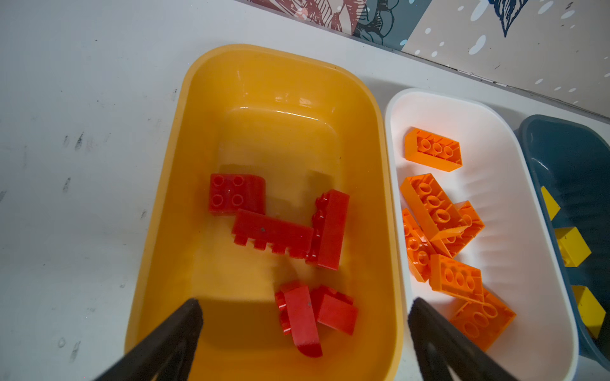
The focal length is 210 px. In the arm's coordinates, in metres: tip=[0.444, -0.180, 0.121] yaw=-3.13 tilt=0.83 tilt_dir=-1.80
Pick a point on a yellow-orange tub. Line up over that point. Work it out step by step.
Yellow-orange tub: at (264, 86)
Where the gripper would land: (271, 287)
Error right in the picture ≈ -0.019 m
Error up in the picture ≈ 0.171 m
Picture right, in the arm's axes = (cos(yaw), sin(yaw)) = (cos(-3.13), sin(-3.13)) = (-1.000, -0.012)
Picture up, in the arm's axes = (-sin(yaw), cos(yaw)) = (0.012, -1.000)
Move = error right × picture right + error up × picture up = -0.019 × (-1.000, -0.012) + 0.171 × (0.012, -1.000) = (0.021, -0.171) m
Target = tip + move = (0.444, -0.180) + (0.021, -0.171) = (0.465, -0.351) m
Length of the move = √(0.021² + (-0.171)²) = 0.172 m
Lined up to begin with (within 0.02 m)? 0.172 ≥ 0.02, so no
